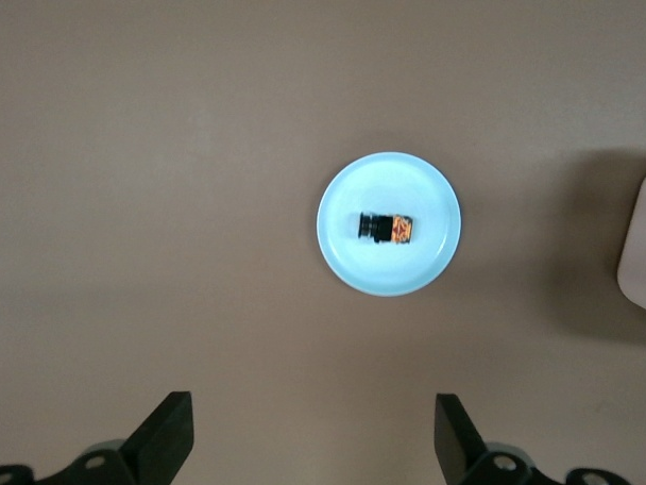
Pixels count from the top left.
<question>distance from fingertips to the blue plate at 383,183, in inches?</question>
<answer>16.0 in, roughly.</answer>
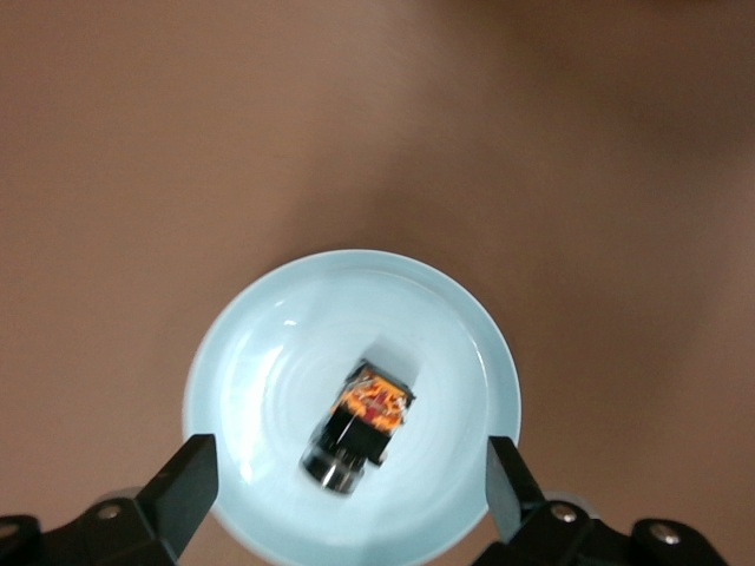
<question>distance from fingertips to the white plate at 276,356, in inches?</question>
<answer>4.1 in, roughly.</answer>
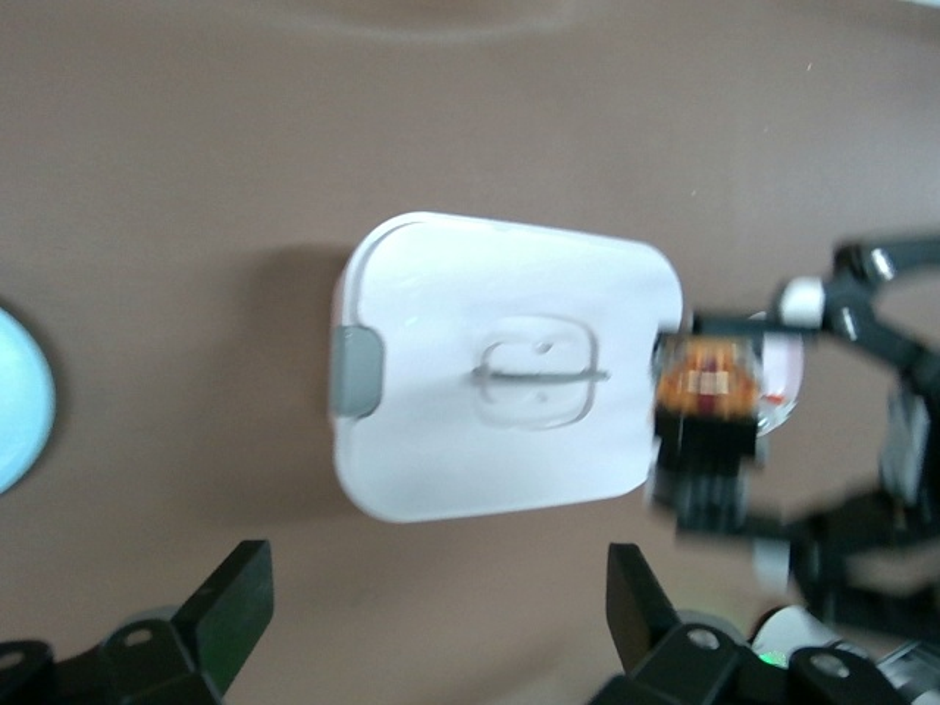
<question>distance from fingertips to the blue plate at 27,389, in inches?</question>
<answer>17.0 in, roughly.</answer>
